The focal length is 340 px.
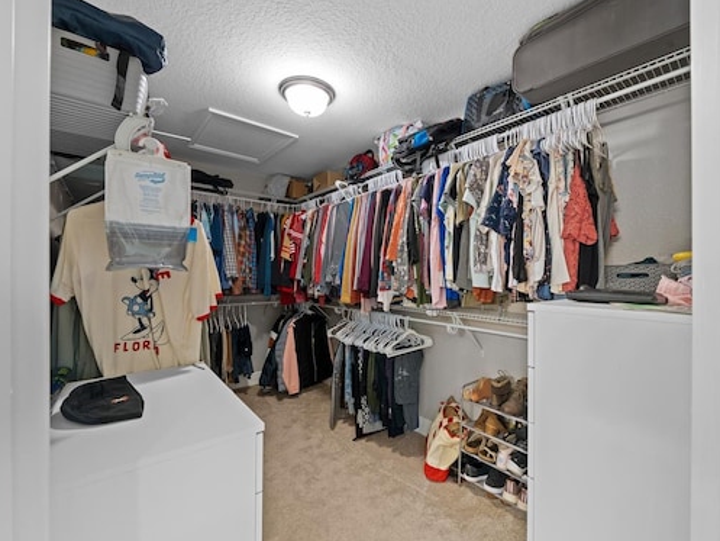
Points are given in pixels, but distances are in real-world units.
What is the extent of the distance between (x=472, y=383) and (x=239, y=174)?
2.99 meters

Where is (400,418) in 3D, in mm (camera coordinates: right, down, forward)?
(288, 1009, 2292)

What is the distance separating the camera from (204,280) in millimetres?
1341

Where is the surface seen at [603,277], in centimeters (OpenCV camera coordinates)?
(105, 3, 139)

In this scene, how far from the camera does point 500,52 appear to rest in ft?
5.33

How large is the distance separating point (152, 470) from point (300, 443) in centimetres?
175

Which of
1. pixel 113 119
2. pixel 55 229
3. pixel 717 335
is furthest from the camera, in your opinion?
pixel 55 229

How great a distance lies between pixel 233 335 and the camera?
10.5 feet

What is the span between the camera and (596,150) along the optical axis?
4.66 ft

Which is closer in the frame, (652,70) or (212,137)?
(652,70)

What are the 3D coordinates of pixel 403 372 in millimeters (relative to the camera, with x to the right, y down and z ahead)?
(311, 700, 2316)

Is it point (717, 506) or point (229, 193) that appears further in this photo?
point (229, 193)

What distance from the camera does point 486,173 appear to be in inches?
66.8

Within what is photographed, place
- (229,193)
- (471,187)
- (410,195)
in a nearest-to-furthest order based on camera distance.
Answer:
(471,187), (410,195), (229,193)

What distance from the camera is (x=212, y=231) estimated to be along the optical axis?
2876 mm

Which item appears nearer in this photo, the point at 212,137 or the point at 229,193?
the point at 212,137

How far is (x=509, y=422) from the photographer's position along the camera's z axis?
1833mm

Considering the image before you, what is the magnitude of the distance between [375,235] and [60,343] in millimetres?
1579

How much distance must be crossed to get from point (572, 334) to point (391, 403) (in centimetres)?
153

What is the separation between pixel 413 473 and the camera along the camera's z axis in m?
1.95

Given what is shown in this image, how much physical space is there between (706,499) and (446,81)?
200 centimetres

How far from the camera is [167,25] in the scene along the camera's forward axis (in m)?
1.55

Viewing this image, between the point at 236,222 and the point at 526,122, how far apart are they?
2366 millimetres
